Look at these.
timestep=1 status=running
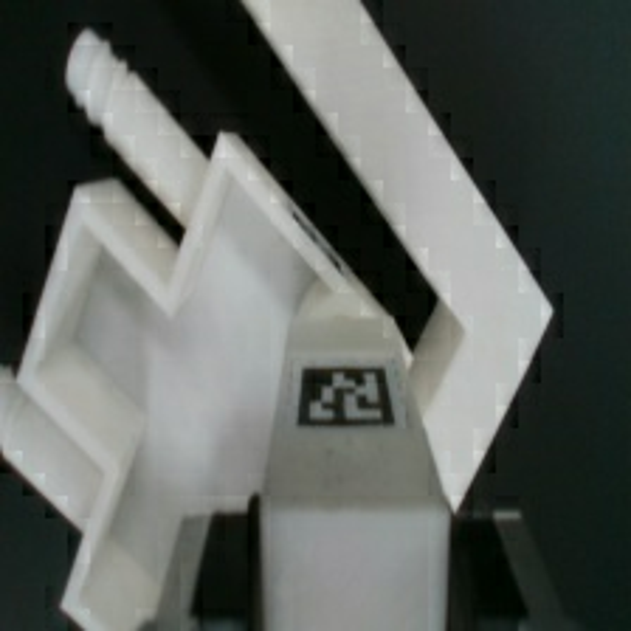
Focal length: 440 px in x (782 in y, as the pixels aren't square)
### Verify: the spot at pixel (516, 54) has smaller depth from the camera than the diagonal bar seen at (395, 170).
no

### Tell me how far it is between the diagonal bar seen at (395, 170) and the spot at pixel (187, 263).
6.5cm

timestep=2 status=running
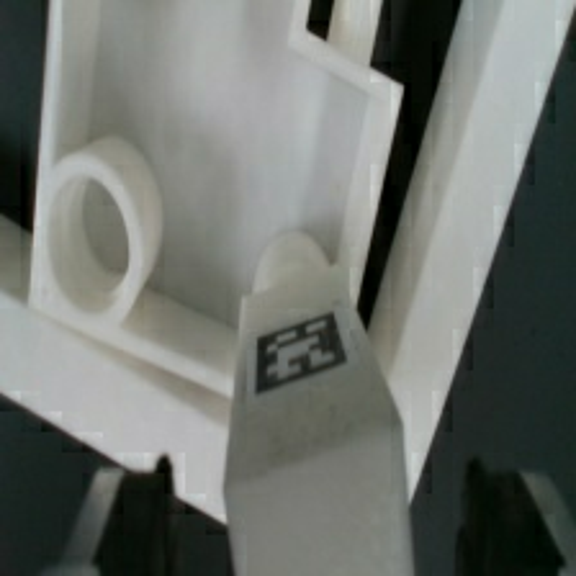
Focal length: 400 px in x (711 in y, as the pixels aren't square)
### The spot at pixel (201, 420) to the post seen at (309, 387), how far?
7.0cm

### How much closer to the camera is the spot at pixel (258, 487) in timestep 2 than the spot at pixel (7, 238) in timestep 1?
9.0cm

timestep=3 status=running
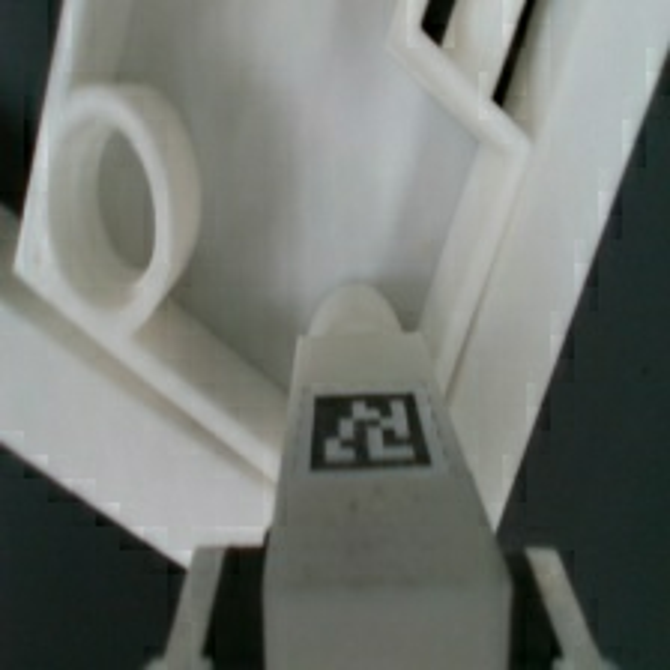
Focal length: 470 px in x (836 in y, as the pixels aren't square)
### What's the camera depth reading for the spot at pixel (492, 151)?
12.5cm

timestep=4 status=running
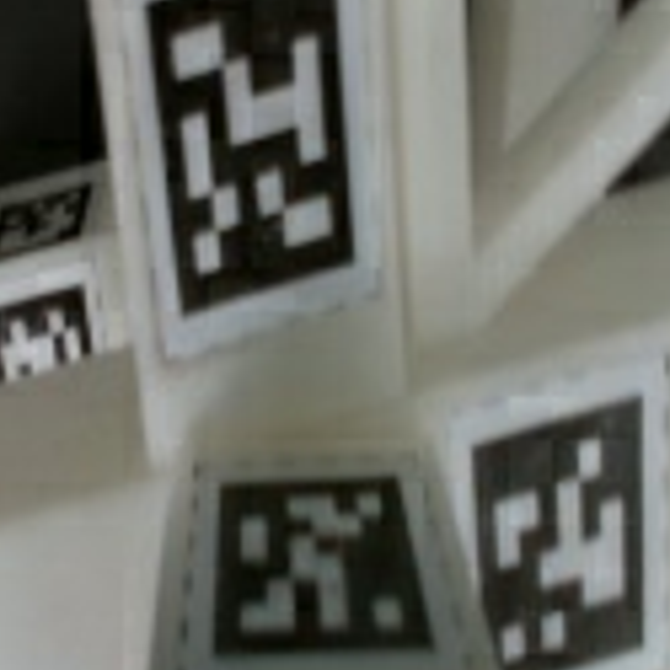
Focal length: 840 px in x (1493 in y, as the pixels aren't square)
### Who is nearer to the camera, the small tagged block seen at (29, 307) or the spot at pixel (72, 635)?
the spot at pixel (72, 635)

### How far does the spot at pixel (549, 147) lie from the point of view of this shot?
10.2cm

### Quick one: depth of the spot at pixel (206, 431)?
10.7cm

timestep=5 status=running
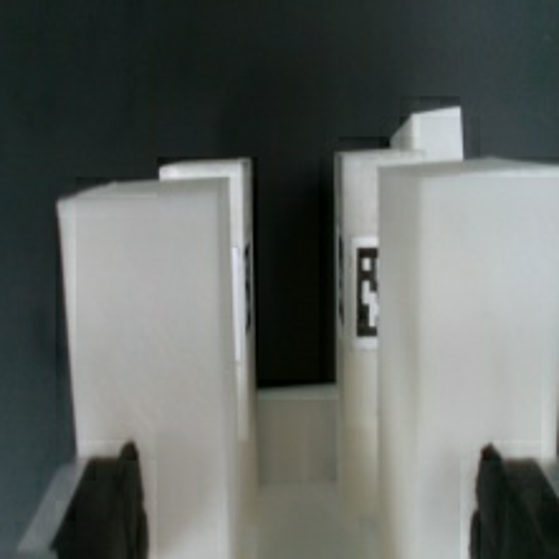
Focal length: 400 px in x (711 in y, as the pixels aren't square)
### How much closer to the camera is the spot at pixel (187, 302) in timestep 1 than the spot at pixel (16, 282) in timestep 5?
2.9cm

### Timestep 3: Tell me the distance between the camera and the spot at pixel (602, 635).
16.6cm

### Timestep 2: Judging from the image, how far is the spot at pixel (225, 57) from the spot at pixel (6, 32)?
7.6cm

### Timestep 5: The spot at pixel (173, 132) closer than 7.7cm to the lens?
no

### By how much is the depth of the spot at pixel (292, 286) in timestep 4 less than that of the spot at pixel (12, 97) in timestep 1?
4.6cm

